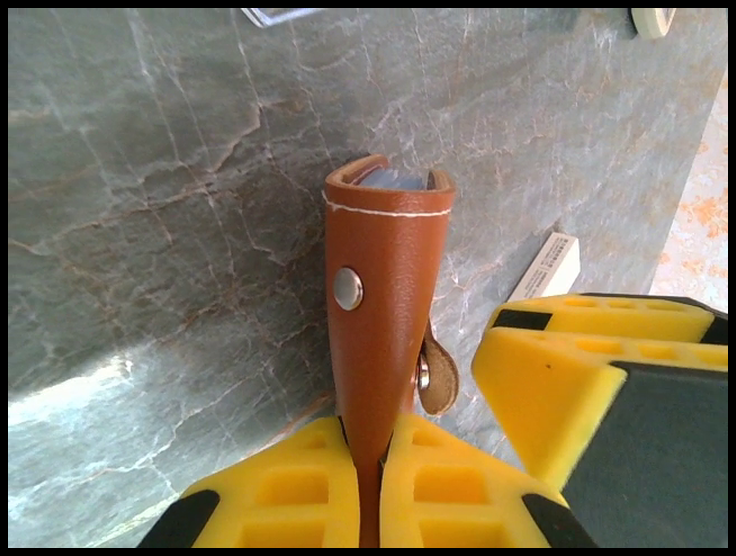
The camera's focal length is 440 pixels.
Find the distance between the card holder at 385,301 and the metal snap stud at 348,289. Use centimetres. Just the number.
0.6
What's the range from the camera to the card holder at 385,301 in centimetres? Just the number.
6.5
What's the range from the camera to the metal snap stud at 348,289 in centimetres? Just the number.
6.6
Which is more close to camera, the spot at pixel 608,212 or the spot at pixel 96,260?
spot at pixel 96,260
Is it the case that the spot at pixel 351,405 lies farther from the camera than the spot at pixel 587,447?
No
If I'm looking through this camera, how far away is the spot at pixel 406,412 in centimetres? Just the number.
8.7
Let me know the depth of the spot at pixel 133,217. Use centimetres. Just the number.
9.1
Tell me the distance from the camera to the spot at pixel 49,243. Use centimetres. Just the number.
8.1
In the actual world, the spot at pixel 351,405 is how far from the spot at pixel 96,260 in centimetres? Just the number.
5.9
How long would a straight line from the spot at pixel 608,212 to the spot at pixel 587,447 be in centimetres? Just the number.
27.4
